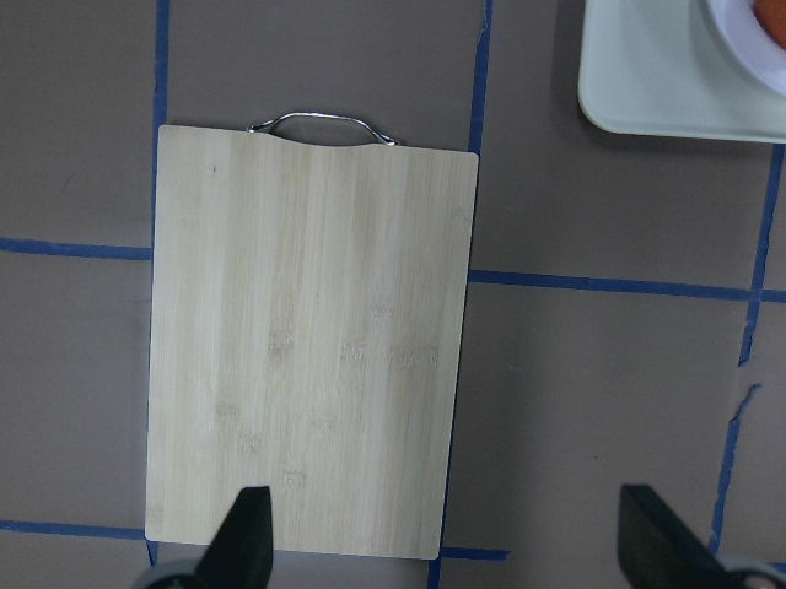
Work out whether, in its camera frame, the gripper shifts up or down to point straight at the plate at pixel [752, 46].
up

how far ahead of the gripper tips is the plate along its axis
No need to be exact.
~30 cm

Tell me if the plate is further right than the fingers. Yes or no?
yes

